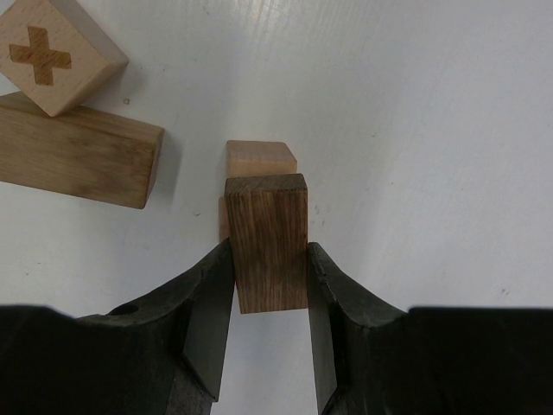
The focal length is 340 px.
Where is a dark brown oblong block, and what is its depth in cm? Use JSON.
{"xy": [268, 205], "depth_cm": 13.0}
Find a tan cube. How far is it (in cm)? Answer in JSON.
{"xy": [58, 56], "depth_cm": 11.4}
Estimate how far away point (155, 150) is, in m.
0.141
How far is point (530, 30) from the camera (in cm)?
16.8
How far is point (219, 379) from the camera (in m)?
0.116
